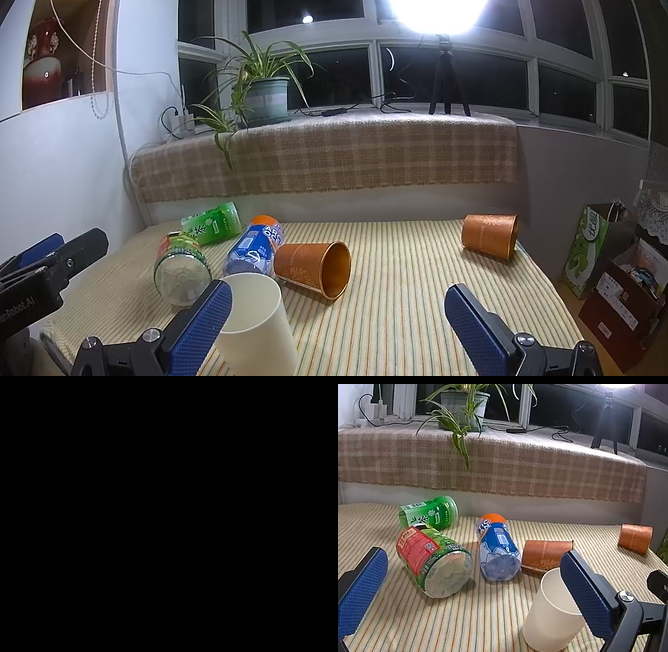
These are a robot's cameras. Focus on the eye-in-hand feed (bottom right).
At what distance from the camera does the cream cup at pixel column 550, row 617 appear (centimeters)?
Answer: ~19.7 cm
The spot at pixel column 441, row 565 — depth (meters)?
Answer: ~0.254 m
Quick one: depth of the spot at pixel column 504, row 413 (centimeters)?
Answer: ~115.4 cm
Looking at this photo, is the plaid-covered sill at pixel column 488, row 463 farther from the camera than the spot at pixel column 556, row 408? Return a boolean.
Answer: False
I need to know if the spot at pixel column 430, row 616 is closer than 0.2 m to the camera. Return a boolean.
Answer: False
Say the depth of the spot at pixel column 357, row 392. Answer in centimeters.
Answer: ~47.9 cm
